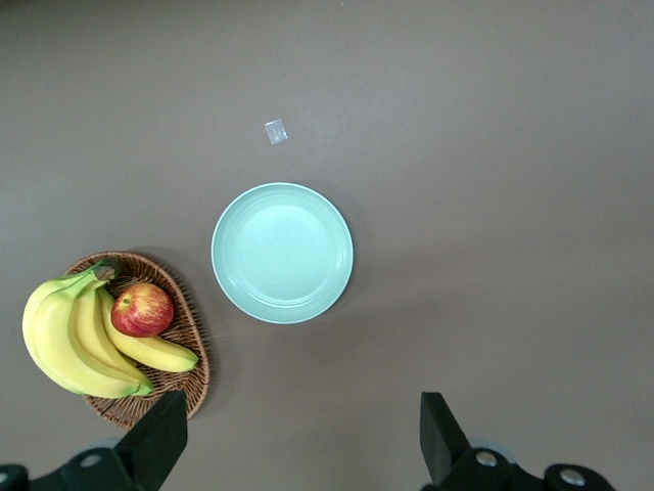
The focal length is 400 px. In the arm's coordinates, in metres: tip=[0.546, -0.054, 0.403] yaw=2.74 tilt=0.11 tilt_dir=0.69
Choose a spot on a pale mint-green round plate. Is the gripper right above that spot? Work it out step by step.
Pale mint-green round plate: pixel (282, 251)
Spot straight below the gripper: (337, 242)
Offset right in the image ≈ -0.078 m
Offset up in the image ≈ -0.014 m
Image right, in the arm's axes = (cos(yaw), sin(yaw)) = (cos(2.74), sin(2.74)) = (-0.920, 0.391)
Image up, in the arm's axes = (-sin(yaw), cos(yaw)) = (-0.391, -0.920)
Move = offset right × image right + offset up × image up = -0.078 × (-0.920, 0.391) + (-0.014) × (-0.391, -0.920) = (0.077, -0.018) m
Goal = tip + move = (0.546, -0.054) + (0.077, -0.018) = (0.623, -0.072) m
Distance to move = √(0.077² + (-0.018)²) = 0.079 m
Lined up (within 0.02 m)? 0.079 ≥ 0.02, so no
